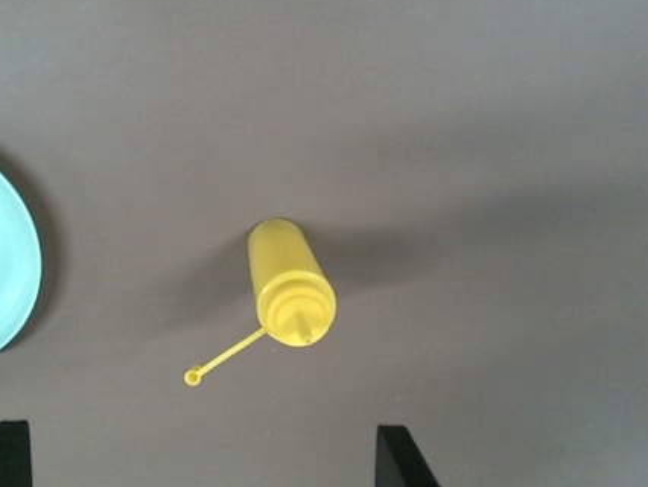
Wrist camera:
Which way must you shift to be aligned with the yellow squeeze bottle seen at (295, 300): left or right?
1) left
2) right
2
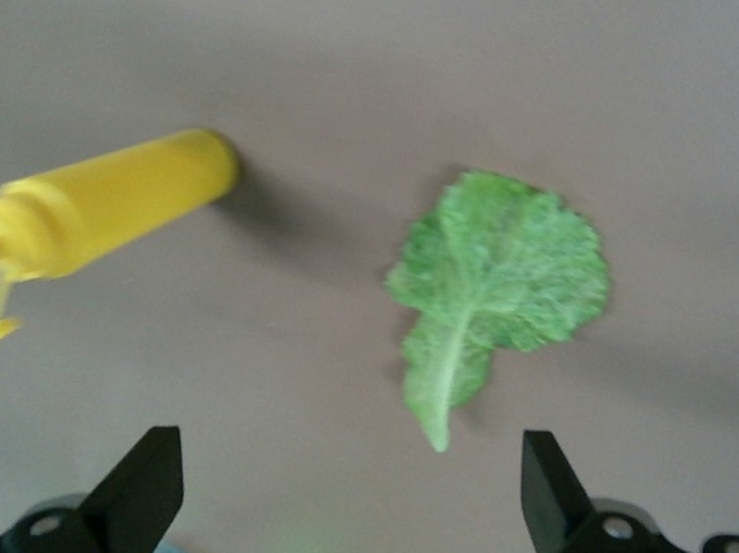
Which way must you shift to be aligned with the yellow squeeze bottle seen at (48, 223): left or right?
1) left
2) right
1
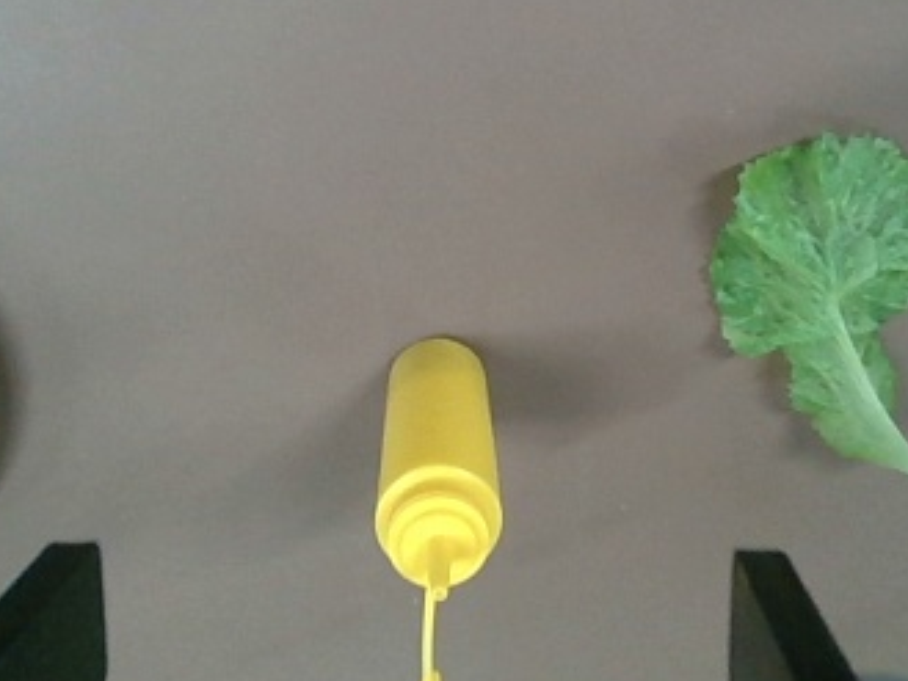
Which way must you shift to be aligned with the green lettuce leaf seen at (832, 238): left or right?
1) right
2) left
1
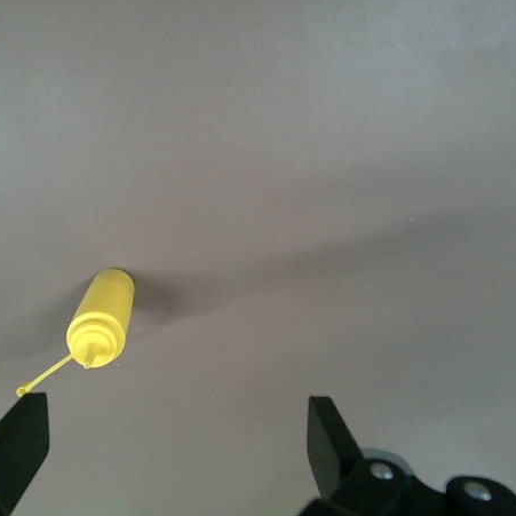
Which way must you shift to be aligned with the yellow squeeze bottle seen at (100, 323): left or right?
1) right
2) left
2
